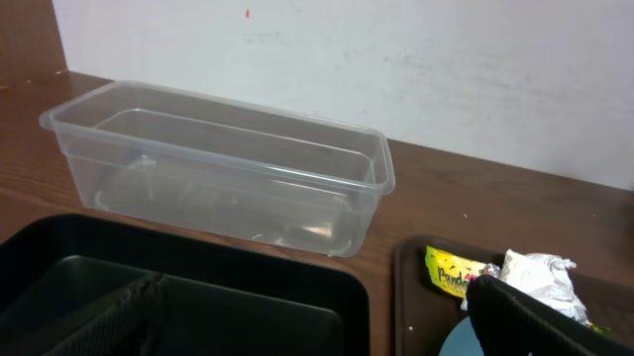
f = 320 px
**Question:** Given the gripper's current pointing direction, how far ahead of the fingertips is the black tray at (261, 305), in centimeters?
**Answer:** Approx. 12.3 centimeters.

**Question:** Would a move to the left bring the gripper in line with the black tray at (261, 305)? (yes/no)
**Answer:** Yes.

